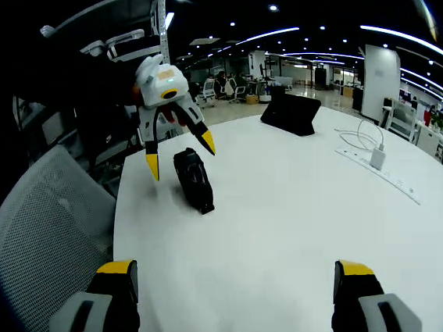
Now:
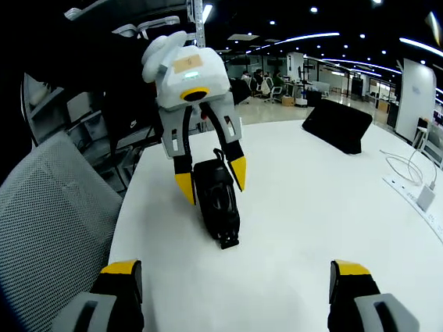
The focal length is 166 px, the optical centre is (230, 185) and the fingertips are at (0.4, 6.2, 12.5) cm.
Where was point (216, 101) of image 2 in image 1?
[180, 100]
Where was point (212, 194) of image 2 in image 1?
[189, 172]
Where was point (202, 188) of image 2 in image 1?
[182, 169]
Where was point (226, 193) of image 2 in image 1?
[199, 169]
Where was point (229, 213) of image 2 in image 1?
[203, 184]
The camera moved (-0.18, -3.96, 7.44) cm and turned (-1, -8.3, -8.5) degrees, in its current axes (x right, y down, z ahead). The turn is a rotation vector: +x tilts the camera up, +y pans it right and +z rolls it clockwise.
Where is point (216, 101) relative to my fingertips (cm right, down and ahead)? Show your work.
In image 1: (180, 100)
Lens distortion: too large to triangulate
Estimated depth ~ 18.4 cm
Right of the camera ~ -1.8 cm
Down from the camera ~ -10.2 cm
From the fingertips = (right, down, depth) - fingertips = (-1.8, -10.2, 18.4) - (0.4, 6.2, 12.5) = (-2.2, -16.4, 5.9) cm
Between the fingers? no
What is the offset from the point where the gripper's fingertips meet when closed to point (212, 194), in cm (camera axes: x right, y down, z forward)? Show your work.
In image 1: (189, 172)
Lens distortion: small
Corrected for the turn = (189, 172) rotated by (1, 8.3, 8.5) degrees = (216, 165)
Parallax in y = 165 - 194 = -29 px
Pixels from centre = 165 - 185 = -20 px
Depth = (focal length * move down - pixels from centre * move ahead) / parallax = (166 * (-3.96) - (-20) * 7.44) / (-29) = (-657.36 - (-148.8)) / (-29) = -508.56 / (-29) = 17.5 cm
Right of the camera = (x - centre x) * depth / focal length = (212 - 230) * 17.5 / 166 = -1.9 cm
Down from the camera = (y - centre y) * depth / focal length = (194 - 185) * 17.5 / 166 = 0.9 cm
From the fingertips = (right, down, depth) - fingertips = (-1.9, 0.9, 17.5) - (0.4, 6.2, 12.5) = (-2.3, -5.3, 5.0) cm
Between the fingers? no
